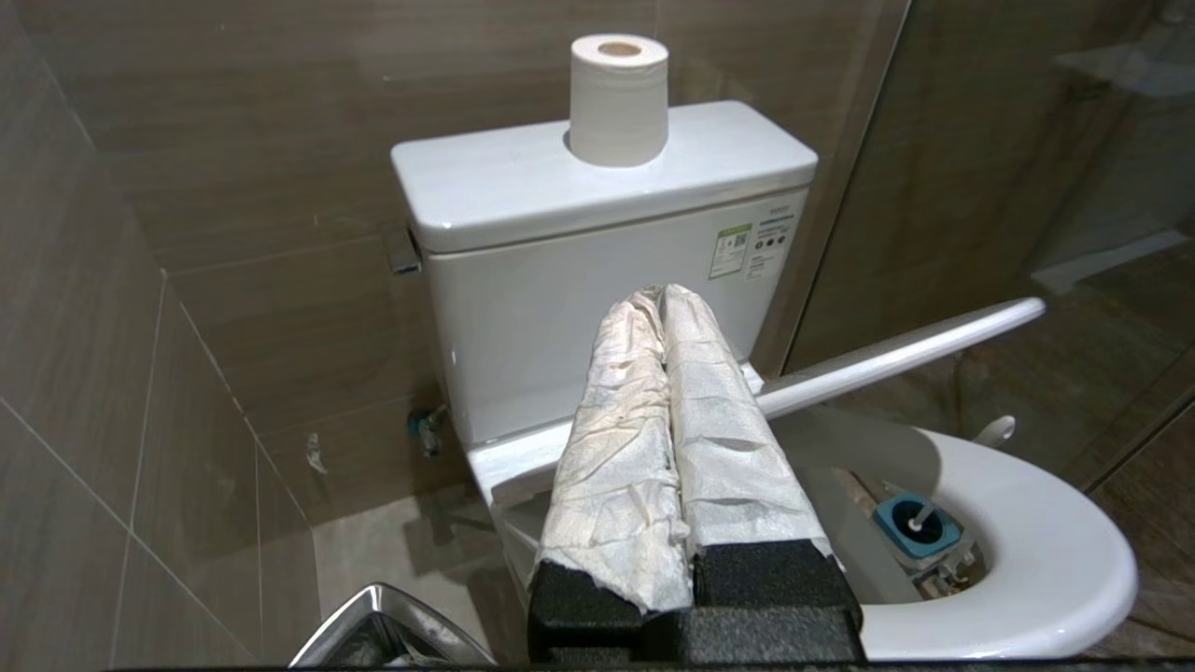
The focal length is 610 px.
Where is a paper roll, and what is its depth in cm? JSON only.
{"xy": [619, 97], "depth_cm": 54.4}
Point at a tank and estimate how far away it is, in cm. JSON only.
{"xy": [560, 299], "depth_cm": 60.7}
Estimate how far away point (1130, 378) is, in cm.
67.6
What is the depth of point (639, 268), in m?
0.623
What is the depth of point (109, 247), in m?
0.544
